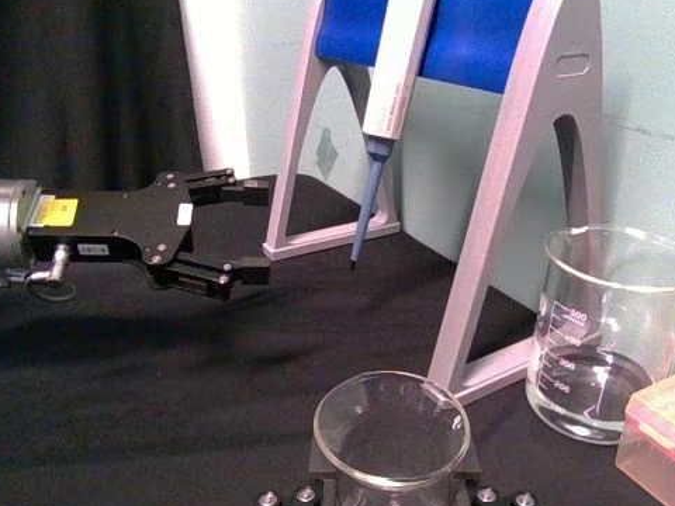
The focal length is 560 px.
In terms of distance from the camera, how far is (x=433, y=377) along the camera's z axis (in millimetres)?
377

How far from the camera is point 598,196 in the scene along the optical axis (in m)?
0.37

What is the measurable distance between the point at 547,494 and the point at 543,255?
225mm

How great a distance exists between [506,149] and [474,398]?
6.84 inches

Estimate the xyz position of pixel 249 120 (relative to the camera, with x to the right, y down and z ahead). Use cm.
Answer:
(-16.2, -24.7, 105.1)

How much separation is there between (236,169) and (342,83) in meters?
0.43

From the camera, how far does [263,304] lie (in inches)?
20.13

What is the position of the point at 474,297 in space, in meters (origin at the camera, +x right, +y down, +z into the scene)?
(0.086, 0.028, 0.343)

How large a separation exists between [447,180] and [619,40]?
0.757 feet

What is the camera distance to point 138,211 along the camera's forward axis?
367 millimetres

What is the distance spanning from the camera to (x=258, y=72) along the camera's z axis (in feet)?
3.16

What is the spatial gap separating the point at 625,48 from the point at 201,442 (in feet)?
1.26

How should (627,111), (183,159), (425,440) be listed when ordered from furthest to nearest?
(183,159), (627,111), (425,440)

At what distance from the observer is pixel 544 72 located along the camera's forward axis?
0.30m

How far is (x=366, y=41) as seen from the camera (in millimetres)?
461

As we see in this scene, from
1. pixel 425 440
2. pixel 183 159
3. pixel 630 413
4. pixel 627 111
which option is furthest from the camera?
pixel 183 159

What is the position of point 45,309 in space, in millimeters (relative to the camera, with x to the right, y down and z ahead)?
(-261, 52, 506)

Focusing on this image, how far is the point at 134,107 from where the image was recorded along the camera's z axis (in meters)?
0.98

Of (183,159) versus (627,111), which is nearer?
(627,111)

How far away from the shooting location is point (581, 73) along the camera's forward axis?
317mm

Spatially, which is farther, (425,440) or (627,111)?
(627,111)

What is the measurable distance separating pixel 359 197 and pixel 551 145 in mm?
347

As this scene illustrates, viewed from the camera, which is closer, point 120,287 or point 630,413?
point 630,413
